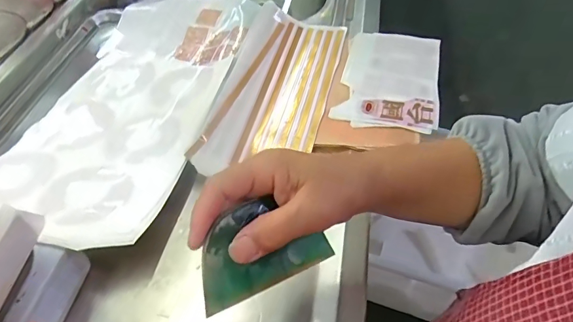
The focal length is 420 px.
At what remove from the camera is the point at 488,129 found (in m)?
0.338

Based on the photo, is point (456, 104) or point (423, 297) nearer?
point (423, 297)

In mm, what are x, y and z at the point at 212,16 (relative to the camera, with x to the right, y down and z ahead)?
(-113, -222, 643)

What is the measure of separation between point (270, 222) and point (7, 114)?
1.452 feet

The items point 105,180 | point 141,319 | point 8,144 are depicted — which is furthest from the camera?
point 8,144

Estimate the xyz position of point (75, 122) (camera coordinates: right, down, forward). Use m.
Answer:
(-0.261, -0.049, 0.526)

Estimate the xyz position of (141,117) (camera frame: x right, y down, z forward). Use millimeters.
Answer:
(-181, -55, 528)

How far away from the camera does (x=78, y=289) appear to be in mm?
386

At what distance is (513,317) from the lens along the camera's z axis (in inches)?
9.71

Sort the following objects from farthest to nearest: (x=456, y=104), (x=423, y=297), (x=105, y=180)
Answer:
(x=456, y=104), (x=423, y=297), (x=105, y=180)

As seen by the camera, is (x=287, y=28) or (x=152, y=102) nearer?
(x=152, y=102)

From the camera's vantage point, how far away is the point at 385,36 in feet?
1.988

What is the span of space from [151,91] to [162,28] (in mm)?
149

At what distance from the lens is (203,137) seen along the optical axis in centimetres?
46.7

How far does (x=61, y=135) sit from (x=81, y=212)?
0.506 feet

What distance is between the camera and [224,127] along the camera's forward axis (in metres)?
0.490

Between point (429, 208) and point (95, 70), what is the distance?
1.698 feet

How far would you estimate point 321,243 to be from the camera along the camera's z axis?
0.302 metres

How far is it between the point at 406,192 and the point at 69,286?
30.4cm

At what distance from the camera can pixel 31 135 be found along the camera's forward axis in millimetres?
517

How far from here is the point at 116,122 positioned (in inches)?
20.71

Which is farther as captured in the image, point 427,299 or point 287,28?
point 427,299

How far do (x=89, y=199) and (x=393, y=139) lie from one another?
12.96 inches
